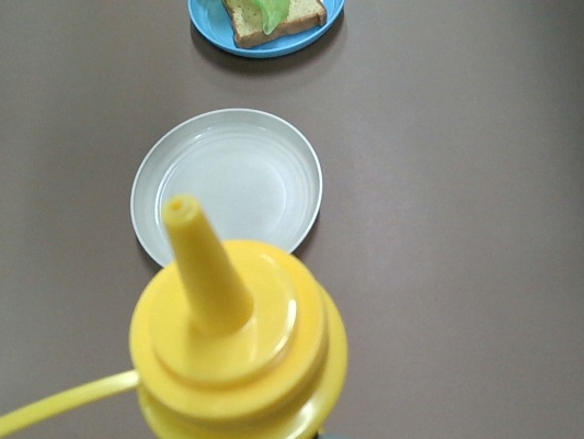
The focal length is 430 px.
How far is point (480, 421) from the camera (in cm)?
36.1
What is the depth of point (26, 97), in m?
0.523
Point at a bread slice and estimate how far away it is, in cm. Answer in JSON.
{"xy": [252, 35], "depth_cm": 50.2}
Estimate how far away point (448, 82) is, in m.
0.477
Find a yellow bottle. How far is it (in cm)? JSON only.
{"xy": [238, 337], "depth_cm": 7.5}
